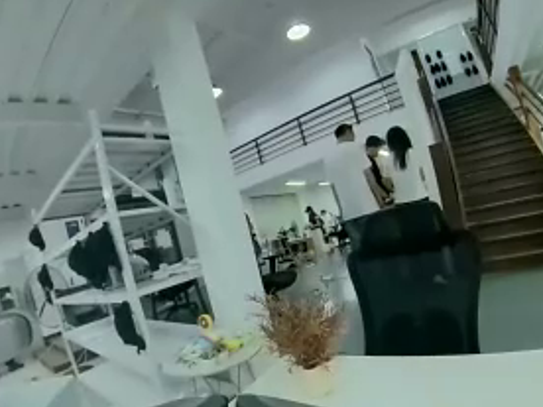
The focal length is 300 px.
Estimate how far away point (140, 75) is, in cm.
199.4
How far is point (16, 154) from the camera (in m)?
2.932
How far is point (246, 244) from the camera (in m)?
1.666
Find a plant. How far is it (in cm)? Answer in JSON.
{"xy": [303, 323], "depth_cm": 58.5}
